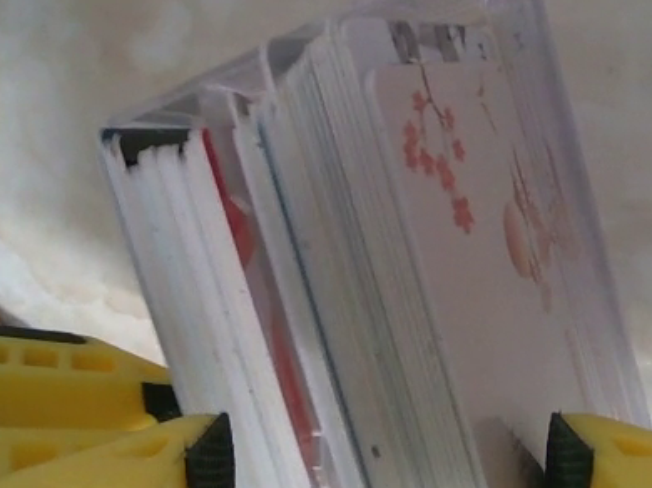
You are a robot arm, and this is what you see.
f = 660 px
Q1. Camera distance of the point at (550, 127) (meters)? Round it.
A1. Looks like 0.14 meters.

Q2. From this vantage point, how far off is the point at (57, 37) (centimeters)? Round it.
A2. 21 centimeters or so.

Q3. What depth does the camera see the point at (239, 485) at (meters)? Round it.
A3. 0.13 meters or so.

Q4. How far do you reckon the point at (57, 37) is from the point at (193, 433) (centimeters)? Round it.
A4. Just about 17 centimeters.

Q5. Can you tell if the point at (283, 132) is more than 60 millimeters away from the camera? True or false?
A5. True.

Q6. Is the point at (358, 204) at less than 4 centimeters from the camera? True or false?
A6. False.

